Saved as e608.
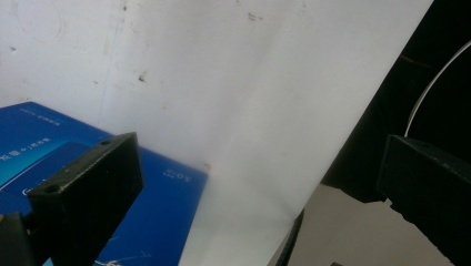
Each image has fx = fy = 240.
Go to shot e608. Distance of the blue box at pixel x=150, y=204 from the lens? I'd say 23.4 cm.
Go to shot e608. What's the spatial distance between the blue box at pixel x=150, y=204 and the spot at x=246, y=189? The distance is about 13.7 cm.
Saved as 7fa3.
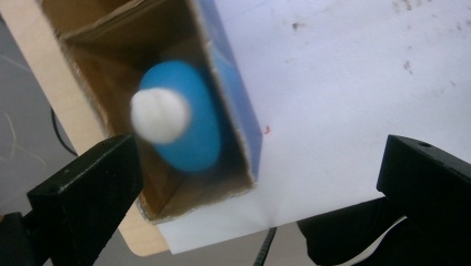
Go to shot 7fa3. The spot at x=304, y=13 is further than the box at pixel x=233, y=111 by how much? Around 12.7 cm deeper.
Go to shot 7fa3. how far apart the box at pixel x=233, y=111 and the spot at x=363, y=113 That's roughly 22.3 cm.
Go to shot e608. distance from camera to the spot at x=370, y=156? Approximately 38.9 cm.
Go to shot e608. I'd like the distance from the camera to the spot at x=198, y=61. Roughly 27.4 cm from the viewpoint.
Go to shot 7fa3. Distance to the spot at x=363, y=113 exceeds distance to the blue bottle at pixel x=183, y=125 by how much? By about 16.9 cm.
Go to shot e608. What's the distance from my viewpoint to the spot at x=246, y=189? The depth is 33.1 cm.
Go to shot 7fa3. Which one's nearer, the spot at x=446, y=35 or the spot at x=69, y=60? The closer one is the spot at x=69, y=60.
